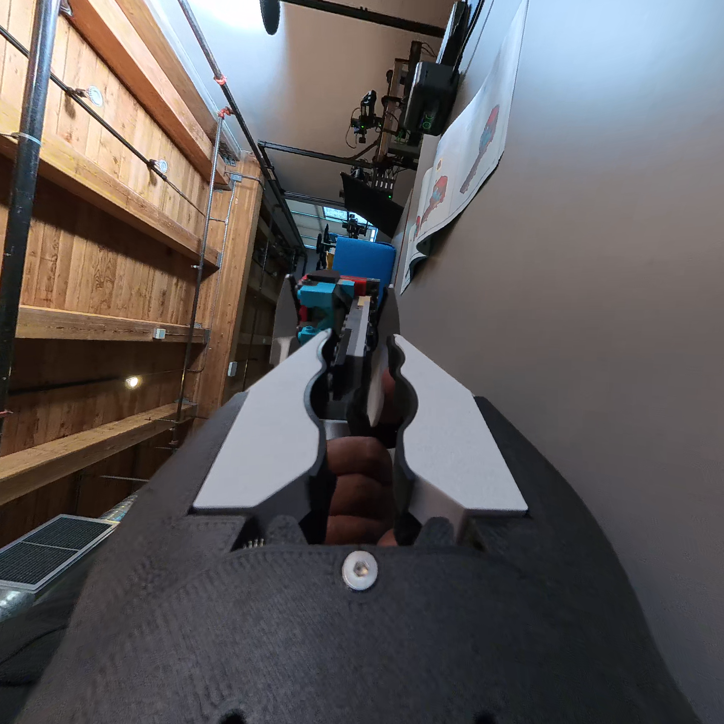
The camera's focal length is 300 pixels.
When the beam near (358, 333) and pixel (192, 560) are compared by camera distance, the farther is the beam near (358, 333).
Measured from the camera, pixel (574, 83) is 0.143 metres away.
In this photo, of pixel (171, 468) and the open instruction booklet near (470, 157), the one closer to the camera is pixel (171, 468).
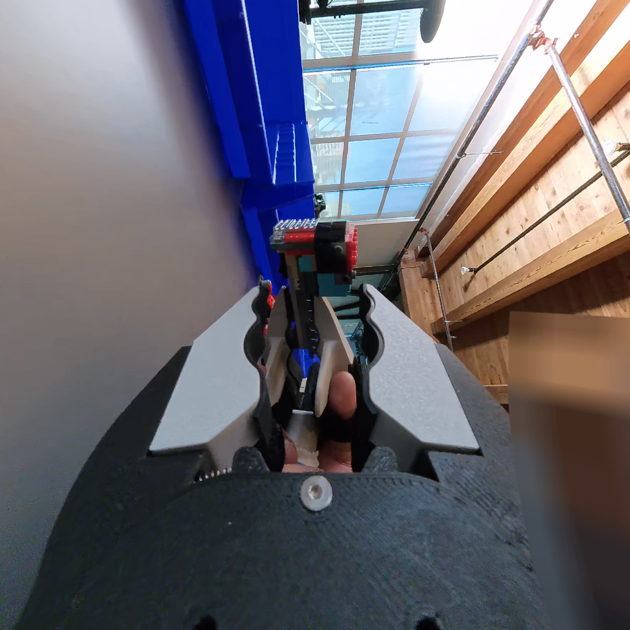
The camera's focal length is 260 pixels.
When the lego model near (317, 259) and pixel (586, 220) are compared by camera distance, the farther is pixel (586, 220).
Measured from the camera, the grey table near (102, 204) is 0.120 metres away.
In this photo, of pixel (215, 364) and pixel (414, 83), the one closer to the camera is pixel (215, 364).
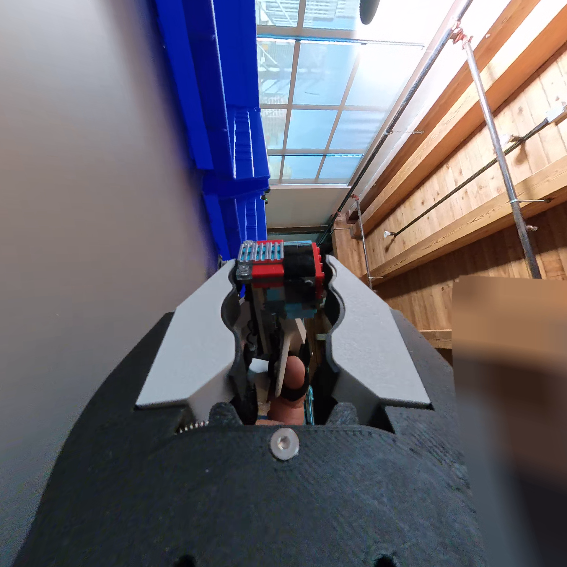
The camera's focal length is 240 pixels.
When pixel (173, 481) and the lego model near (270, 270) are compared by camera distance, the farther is the lego model near (270, 270).
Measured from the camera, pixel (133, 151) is 0.159 metres away.
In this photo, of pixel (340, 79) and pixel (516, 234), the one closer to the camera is pixel (516, 234).
